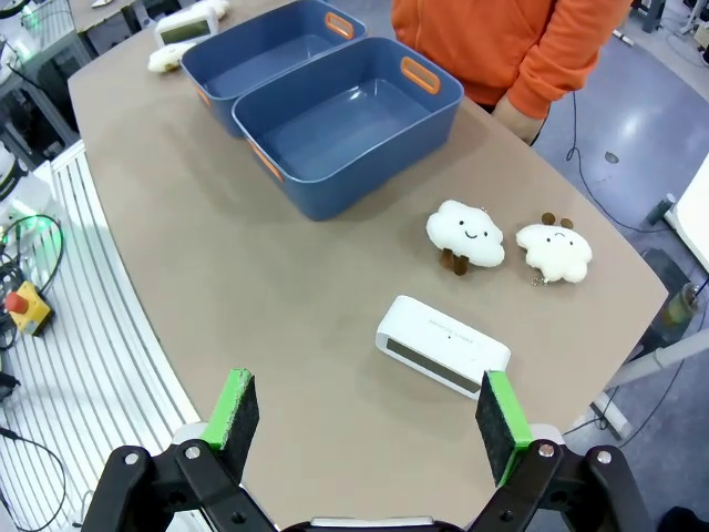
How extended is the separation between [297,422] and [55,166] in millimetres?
919

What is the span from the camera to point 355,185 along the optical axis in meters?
0.493

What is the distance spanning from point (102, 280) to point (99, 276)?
0.015 metres

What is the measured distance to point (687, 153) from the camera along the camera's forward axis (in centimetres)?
172.3

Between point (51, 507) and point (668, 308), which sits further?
point (668, 308)

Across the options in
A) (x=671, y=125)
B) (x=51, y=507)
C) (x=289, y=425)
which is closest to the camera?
(x=289, y=425)

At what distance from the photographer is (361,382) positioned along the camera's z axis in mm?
440

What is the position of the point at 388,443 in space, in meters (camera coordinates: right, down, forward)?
(0.036, 0.185, 0.411)

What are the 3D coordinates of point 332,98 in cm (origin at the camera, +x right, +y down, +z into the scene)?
(-3.7, -28.7, 61.7)

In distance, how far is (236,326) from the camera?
0.472m

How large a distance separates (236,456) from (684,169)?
8.321 feet

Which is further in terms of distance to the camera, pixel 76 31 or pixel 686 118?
pixel 686 118

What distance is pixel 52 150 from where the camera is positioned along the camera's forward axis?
171.6 cm

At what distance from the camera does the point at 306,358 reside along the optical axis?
453 mm

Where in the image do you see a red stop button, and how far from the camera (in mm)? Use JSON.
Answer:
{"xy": [14, 303], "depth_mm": 553}

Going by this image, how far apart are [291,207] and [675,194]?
81.55 inches

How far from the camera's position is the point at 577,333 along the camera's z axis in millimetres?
450

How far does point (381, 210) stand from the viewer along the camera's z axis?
1.743ft
